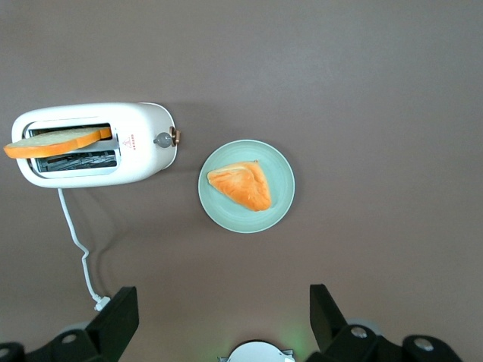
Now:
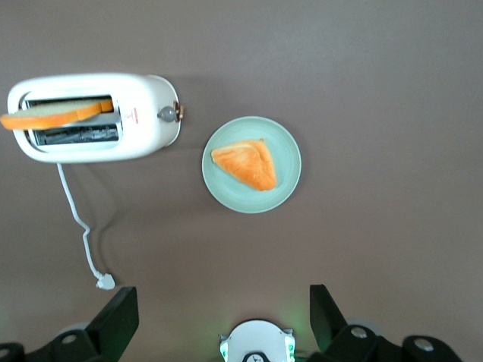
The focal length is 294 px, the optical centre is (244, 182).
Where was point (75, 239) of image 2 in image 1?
[74, 262]
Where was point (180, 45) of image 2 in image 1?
[176, 74]
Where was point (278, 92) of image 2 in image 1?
[270, 116]
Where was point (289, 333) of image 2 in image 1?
[289, 354]
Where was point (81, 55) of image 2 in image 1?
[82, 85]
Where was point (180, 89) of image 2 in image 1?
[176, 115]
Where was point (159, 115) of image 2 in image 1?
[155, 141]
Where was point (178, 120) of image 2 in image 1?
[175, 144]
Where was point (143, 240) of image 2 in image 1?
[141, 262]
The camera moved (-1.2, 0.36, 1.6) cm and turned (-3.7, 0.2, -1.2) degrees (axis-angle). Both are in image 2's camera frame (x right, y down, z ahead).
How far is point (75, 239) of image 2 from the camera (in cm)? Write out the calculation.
Same point in image 1: (74, 262)
Lens distortion: small
Corrected for the turn = (74, 262) rotated by (3.7, -0.2, 1.2) degrees = (74, 239)
Shift in x = 74 - 75 = -1 px, too small to triangulate
Depth ≈ 66.1 cm
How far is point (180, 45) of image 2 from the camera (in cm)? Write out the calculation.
Same point in image 1: (176, 74)
Lens distortion: small
Corrected for the turn = (176, 74) rotated by (3.7, -0.2, 1.2) degrees = (176, 50)
Shift in y = 50 - 45 = 5 px, too small to triangulate
Depth ≈ 54.9 cm
